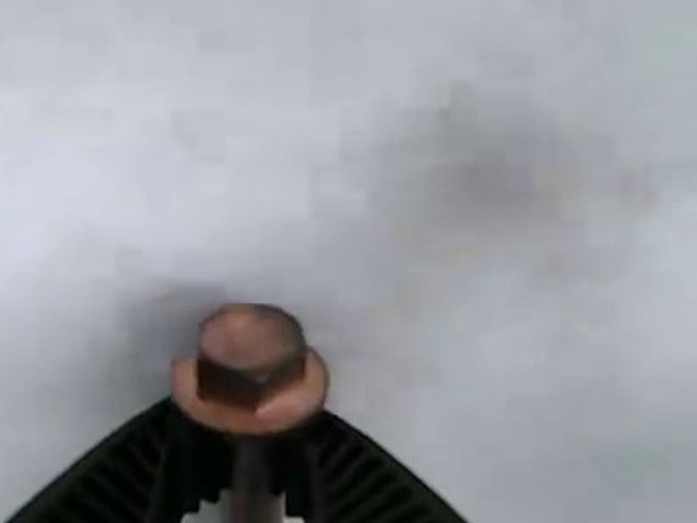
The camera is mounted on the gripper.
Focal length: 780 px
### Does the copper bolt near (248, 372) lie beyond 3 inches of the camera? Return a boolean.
True

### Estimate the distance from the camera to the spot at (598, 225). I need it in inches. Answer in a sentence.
The spot at (598, 225) sits about 5.3 inches away.

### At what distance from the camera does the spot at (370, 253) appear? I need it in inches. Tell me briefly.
Close to 5.2 inches.

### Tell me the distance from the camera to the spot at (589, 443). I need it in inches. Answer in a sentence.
The camera is 6.2 inches from the spot at (589, 443).

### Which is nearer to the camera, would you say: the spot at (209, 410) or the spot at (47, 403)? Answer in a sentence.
The nearer one is the spot at (209, 410).

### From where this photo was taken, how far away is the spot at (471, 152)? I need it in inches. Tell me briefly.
Looks like 5.0 inches.

